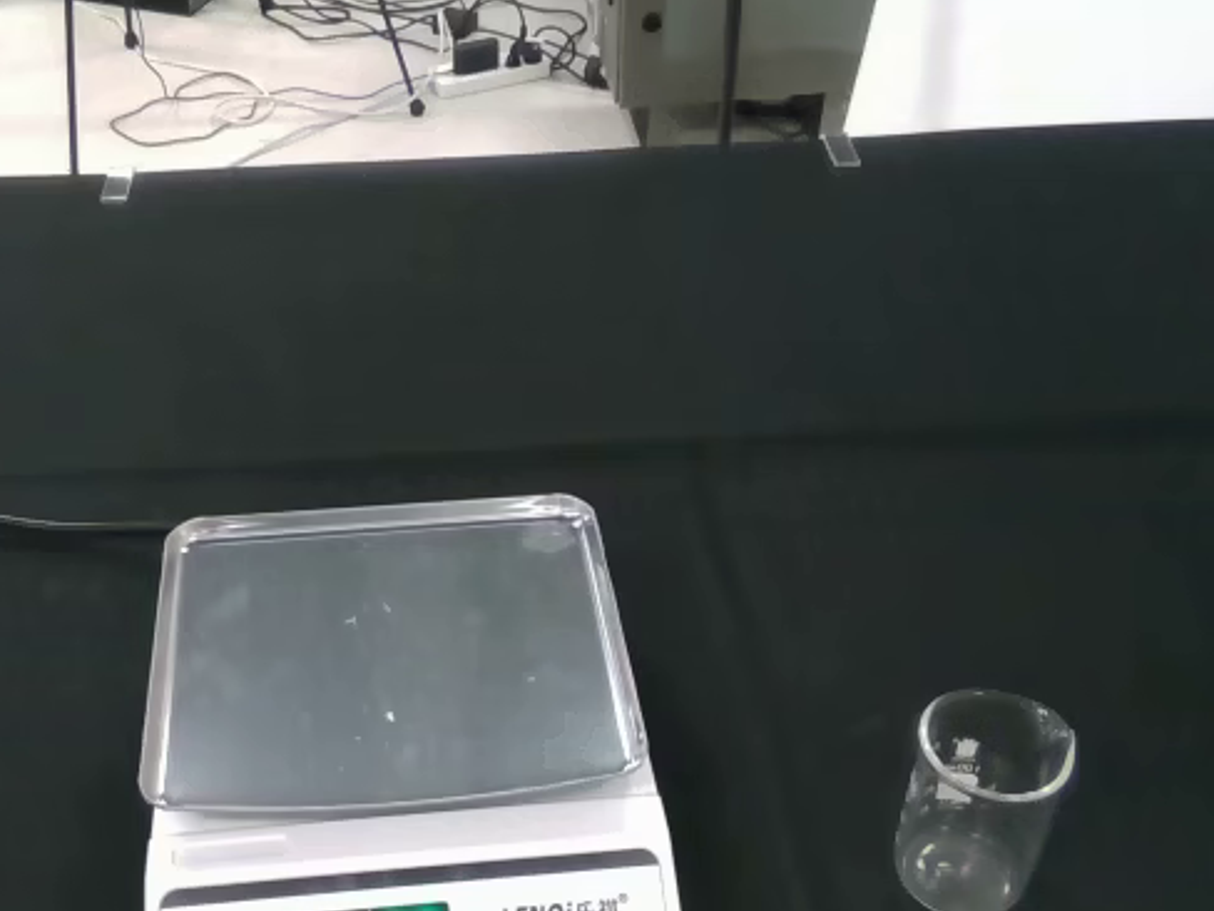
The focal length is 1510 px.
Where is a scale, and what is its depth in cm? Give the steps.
Pixel: (411, 867)
Endpoints: (152, 819), (653, 777)
Size in pixels = √((653 - 152)² + (819 - 777)²) = 503 px
Physical size ≈ 18.3 cm
Depth = focal length · physical size / size in pixels = 1510 · 18.3 / 503 = 54.9 cm
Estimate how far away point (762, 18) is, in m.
2.108
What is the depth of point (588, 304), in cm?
90.7
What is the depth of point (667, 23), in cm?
212.2
